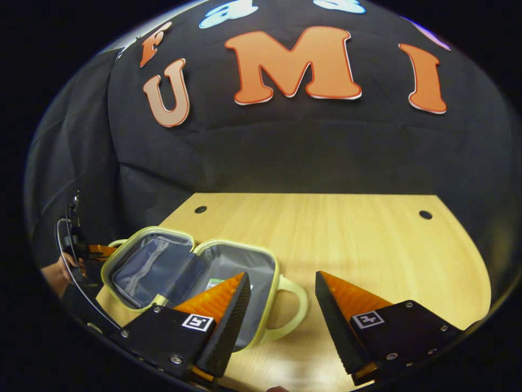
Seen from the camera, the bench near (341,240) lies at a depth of 15.8 in.
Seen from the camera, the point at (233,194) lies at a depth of 28.6 in.
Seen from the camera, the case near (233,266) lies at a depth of 15.2 in.
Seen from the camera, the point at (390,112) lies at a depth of 13.0 in.
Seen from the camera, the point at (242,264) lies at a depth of 15.1 in.
